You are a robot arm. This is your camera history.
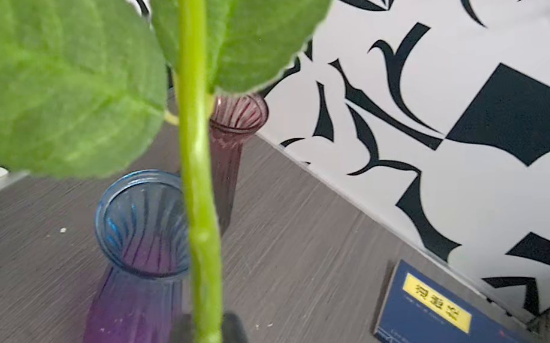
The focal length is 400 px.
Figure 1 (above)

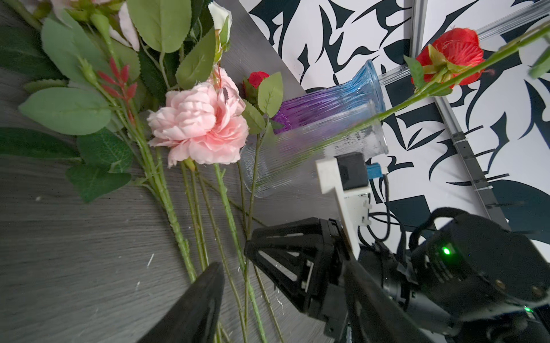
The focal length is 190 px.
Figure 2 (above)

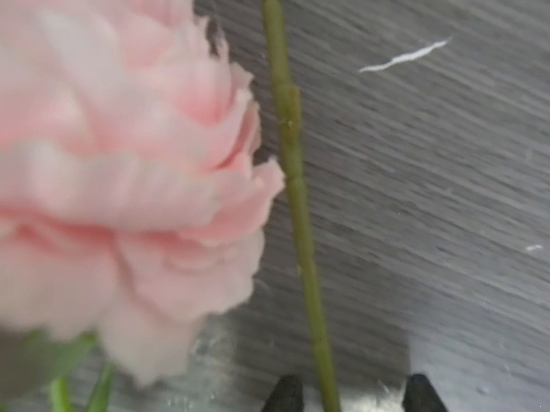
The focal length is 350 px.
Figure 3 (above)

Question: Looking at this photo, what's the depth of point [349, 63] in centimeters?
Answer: 8.7 centimeters.

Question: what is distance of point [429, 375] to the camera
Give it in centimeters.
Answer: 9.6 centimeters.

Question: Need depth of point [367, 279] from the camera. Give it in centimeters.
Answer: 9.5 centimeters.

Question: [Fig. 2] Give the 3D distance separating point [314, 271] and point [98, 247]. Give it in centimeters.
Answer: 16.8 centimeters.

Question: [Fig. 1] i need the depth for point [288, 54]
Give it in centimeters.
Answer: 7.2 centimeters.

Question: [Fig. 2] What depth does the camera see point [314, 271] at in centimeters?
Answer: 17.5 centimeters.

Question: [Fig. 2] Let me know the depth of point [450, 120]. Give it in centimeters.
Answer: 68.2 centimeters.

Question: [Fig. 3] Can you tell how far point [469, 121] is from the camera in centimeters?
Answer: 8.4 centimeters.

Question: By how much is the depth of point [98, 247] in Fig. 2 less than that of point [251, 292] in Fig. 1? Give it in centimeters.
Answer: 43.6 centimeters.

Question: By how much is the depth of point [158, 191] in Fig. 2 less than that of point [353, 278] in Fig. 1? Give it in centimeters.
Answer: 48.5 centimeters.

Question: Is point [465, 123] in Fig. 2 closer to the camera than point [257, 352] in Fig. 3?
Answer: No.

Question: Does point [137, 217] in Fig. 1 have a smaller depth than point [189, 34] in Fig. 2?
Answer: No.

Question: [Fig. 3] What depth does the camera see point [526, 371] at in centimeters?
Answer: 9.2 centimeters.

